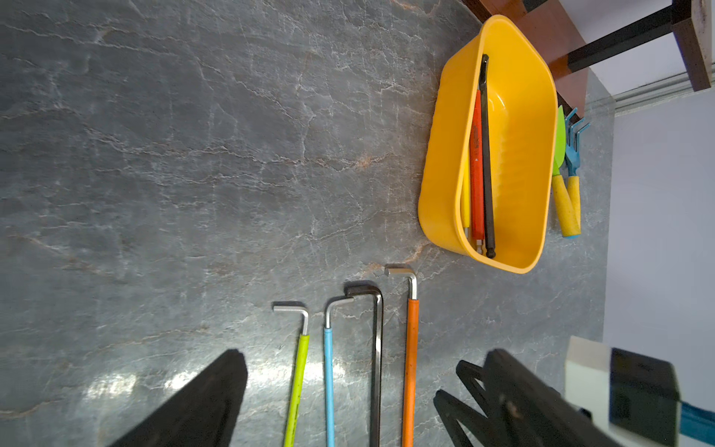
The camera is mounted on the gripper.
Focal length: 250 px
planar end effector move to the yellow storage box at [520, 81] ... 207 mm to the right / 92 mm up
fingertips to the yellow storage box along approach axis ... 304 mm
